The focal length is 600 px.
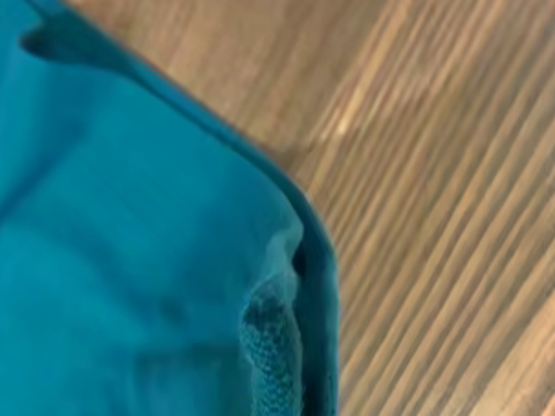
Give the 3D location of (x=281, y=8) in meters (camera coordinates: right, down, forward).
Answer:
(0.002, -0.086, 0.261)

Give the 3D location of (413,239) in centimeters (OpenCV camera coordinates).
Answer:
(5.7, 1.3, 24.5)

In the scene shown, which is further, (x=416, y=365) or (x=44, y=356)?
(x=44, y=356)

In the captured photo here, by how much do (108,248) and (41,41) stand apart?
10.9 cm

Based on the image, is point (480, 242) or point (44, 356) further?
point (44, 356)

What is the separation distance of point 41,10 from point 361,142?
178 millimetres

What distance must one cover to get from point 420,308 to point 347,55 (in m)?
0.110

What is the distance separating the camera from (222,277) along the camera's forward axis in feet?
0.907

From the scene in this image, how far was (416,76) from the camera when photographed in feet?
0.793

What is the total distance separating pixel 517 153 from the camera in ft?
0.750

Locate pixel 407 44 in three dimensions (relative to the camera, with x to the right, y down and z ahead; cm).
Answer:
(5.3, -6.6, 24.2)

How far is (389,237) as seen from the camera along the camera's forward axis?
24.9 cm

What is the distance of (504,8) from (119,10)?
174mm

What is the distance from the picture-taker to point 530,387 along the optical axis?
0.754 feet

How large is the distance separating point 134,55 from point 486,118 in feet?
0.537

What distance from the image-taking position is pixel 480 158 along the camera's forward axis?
0.234m

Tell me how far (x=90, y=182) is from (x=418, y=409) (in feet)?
0.622

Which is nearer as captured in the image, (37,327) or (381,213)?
(381,213)

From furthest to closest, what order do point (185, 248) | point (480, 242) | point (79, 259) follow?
point (79, 259), point (185, 248), point (480, 242)

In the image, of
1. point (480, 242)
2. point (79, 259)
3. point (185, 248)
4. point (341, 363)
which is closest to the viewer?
point (480, 242)

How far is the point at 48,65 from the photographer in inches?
11.88

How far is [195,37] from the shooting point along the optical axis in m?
0.277

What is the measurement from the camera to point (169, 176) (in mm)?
283
